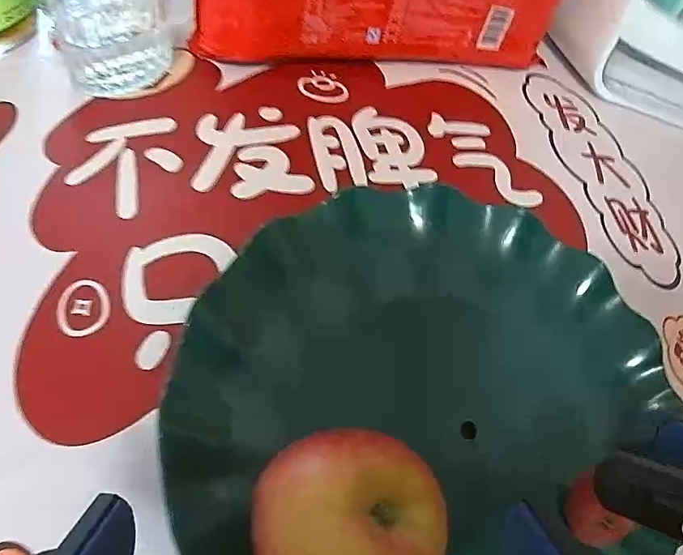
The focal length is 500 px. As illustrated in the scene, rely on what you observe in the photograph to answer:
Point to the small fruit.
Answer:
(593, 514)

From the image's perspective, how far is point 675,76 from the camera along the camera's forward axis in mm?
368

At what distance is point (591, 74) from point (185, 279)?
1.268 feet

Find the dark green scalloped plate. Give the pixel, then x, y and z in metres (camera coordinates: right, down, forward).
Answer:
[399, 318], at (0.025, 0.018, 0.219)

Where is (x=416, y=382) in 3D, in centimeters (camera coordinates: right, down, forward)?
(3.2, 4.3, 20.5)

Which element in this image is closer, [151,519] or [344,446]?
[344,446]

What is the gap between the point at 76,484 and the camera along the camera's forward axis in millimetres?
164

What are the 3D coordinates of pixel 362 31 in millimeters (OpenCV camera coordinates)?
(16, -174, 320)

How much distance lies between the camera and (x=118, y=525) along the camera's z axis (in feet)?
0.311

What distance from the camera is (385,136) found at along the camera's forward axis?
0.304 m

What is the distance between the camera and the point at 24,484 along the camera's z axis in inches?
6.26

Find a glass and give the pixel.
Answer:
(111, 27)

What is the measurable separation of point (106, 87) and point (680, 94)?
0.504 meters

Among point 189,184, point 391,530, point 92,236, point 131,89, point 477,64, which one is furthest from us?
point 477,64

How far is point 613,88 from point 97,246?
443 millimetres

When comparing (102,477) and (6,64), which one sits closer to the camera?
(102,477)

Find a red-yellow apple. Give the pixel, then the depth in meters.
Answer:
[350, 531], 0.120 meters

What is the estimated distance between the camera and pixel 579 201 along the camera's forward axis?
1.012 feet

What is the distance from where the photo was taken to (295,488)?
0.126 m

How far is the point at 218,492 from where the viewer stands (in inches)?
6.05

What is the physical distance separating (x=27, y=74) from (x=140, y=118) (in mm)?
127
